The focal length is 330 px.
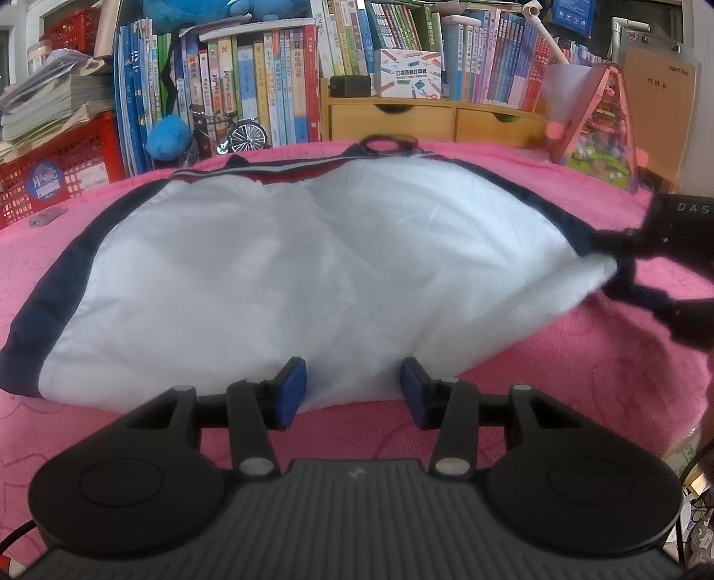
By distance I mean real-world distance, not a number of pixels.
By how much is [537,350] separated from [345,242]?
0.146 m

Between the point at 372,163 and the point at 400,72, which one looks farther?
the point at 400,72

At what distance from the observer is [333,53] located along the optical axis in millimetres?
501

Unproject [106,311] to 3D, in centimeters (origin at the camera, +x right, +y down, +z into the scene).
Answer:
(-15.9, 1.4, 16.9)

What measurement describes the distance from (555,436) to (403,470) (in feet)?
0.122

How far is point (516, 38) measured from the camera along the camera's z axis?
1.621 ft

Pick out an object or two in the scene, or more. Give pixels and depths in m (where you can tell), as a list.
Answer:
- red crate [58,165]
- red collar strip [297,176]: 0.336 m
- pink toy house [598,121]: 0.423 m
- bed run bookshelves [268,89]: 0.495 m
- pink blanket [580,379]: 0.160 m

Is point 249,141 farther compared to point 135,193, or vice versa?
point 249,141

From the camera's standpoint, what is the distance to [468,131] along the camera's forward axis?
0.566 metres

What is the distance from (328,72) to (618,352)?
60.9 cm

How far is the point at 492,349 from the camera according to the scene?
16.9cm

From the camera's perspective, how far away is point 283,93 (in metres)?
0.505

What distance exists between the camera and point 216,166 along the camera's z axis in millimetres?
475

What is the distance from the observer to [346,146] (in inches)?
20.54

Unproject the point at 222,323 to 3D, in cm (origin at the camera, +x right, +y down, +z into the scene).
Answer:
(-7.4, 1.9, 17.3)

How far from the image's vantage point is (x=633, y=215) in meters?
0.373

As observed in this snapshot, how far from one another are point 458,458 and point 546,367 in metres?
0.141

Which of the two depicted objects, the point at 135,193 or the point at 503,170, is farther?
the point at 503,170
